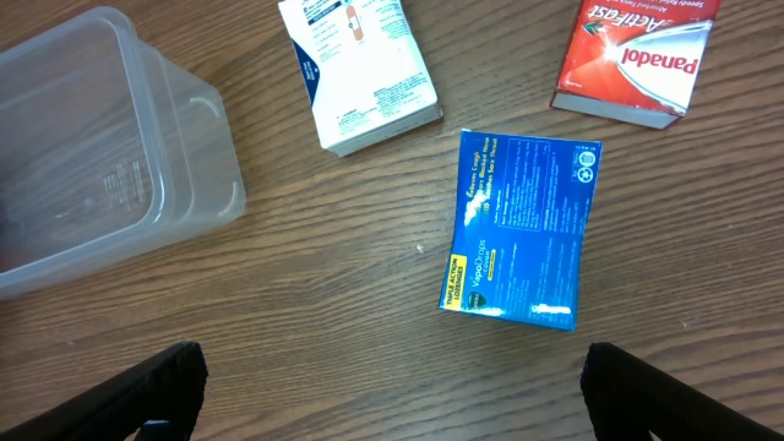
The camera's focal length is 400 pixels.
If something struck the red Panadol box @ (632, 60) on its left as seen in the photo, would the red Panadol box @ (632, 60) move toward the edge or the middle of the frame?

The edge

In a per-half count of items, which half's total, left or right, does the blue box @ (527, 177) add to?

Right

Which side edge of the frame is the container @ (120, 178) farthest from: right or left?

Right

